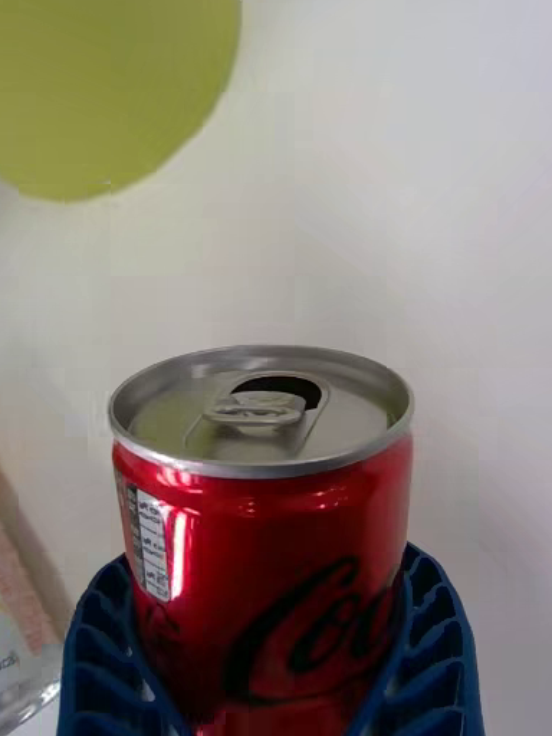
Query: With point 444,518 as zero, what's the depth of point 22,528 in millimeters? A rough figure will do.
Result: About 53 millimetres further away.
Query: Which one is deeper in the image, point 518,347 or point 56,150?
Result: Point 56,150.
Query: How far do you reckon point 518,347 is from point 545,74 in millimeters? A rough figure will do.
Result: approx 107 millimetres
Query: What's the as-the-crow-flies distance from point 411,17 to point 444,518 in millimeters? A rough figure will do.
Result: Roughly 203 millimetres in a straight line.
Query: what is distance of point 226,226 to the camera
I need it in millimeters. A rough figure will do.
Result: Its depth is about 243 millimetres.
